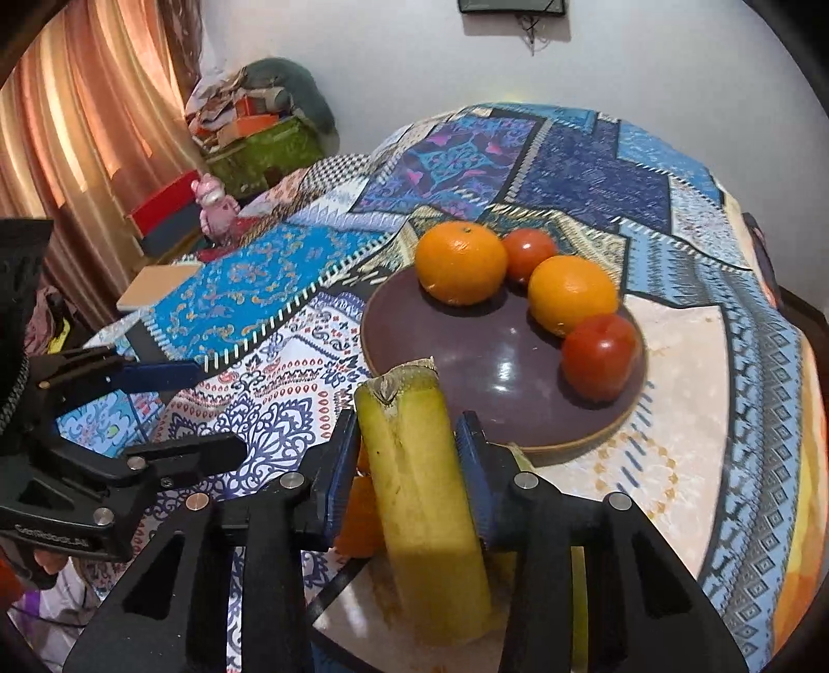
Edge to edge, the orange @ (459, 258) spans 6.7 cm.
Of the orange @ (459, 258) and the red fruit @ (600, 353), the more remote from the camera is the orange.
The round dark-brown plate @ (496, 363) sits 19.7 cm from the camera.
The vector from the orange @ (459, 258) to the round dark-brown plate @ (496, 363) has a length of 7.3 cm.
